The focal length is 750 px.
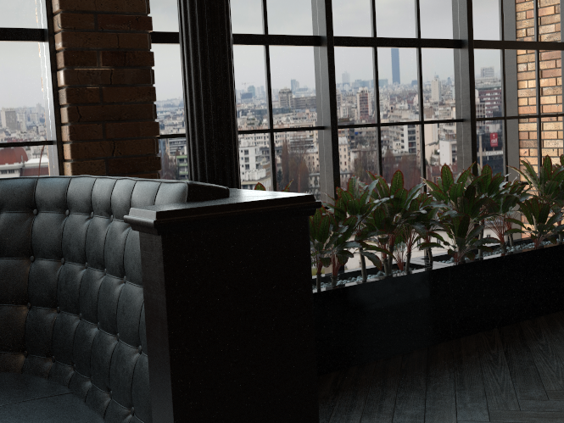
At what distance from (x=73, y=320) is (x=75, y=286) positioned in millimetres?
120

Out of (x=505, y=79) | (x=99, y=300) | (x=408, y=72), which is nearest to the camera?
(x=99, y=300)

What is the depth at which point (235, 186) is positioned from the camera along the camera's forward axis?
113 inches

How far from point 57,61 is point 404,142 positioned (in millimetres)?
2405

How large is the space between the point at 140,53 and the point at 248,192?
1876 millimetres

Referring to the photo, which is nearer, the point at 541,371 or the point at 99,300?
the point at 99,300

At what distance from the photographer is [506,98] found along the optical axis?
5.61 meters

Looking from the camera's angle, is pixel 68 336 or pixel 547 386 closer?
pixel 68 336

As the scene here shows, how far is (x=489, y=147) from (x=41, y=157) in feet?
10.7

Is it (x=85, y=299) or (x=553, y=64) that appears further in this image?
(x=553, y=64)

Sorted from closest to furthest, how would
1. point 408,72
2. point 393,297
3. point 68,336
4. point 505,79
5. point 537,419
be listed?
point 68,336 < point 537,419 < point 393,297 < point 408,72 < point 505,79

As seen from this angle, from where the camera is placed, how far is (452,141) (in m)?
5.33

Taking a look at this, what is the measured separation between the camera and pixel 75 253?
261 cm

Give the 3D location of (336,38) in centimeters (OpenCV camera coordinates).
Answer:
(34, -109, 470)

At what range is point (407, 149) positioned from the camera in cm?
510

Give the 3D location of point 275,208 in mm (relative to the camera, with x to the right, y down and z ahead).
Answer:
(-18, -7, 1922)

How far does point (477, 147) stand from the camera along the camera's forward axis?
5.48 m

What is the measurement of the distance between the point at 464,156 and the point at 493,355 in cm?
164

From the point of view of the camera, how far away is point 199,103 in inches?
110

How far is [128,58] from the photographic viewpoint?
12.4ft

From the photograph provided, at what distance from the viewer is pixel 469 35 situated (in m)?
5.25

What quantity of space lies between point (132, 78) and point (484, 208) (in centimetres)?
246

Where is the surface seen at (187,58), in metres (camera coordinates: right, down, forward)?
(-0.35, -0.58, 2.80)
